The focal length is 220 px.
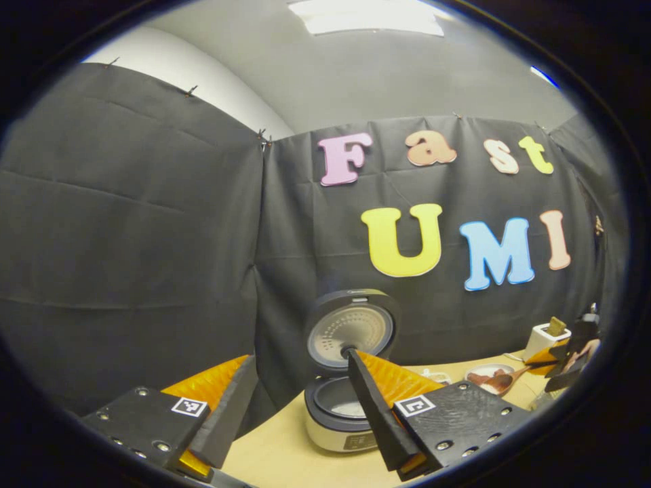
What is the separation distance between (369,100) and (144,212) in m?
2.741

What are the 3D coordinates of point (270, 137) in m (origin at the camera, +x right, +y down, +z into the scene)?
(-0.372, -0.858, 1.328)

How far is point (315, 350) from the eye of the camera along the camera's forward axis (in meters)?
0.443

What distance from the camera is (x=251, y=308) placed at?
37.41 inches

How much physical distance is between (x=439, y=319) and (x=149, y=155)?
4.457ft

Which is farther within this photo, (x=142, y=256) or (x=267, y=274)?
(x=267, y=274)

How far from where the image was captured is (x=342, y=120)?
258.5 centimetres

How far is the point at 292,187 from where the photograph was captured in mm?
1108

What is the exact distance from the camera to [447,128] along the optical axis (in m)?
0.910

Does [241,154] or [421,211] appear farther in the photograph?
[241,154]

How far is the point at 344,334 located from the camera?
1.512 ft

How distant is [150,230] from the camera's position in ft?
1.845

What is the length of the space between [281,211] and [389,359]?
95.6 cm

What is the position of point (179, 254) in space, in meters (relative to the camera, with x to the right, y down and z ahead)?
(-0.537, 0.043, 0.667)

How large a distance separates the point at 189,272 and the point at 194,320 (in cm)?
21.4

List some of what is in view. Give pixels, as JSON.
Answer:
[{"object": "pale wooden table", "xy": [283, 454]}, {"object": "round white-and-grey rice cooker", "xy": [344, 420]}, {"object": "white toaster", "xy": [548, 335]}, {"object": "dark red-brown wooden spoon", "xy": [503, 381]}]

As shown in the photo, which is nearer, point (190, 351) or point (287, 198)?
point (190, 351)

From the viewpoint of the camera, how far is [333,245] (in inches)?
37.66
